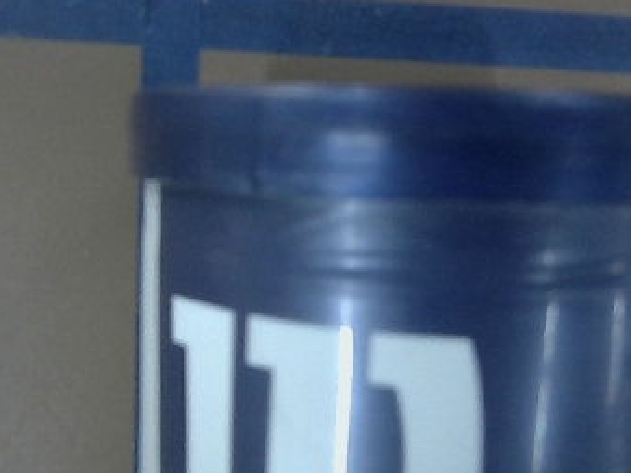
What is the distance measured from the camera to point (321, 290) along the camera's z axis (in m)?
0.124

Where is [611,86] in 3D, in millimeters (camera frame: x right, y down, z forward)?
(53, -27, 158)

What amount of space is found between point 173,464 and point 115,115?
62 mm

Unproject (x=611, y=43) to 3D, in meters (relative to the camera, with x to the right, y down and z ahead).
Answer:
(0.052, -0.034, 0.157)

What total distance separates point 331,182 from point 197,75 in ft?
0.140

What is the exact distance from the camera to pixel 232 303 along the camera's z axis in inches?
5.10

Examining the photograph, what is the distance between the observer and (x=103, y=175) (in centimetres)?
15.4

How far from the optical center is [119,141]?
0.504 feet

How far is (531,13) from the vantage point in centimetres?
15.5

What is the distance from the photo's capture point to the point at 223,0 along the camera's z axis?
0.152m

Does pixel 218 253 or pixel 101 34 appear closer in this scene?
pixel 218 253

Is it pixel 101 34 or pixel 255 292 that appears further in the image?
pixel 101 34

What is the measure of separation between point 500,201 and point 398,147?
0.055ft

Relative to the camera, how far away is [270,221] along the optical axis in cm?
12.6

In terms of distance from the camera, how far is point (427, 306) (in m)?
0.123

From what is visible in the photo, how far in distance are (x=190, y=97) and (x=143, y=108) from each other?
0.013 meters

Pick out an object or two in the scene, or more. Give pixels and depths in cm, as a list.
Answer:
- can (427, 444): 12.3 cm
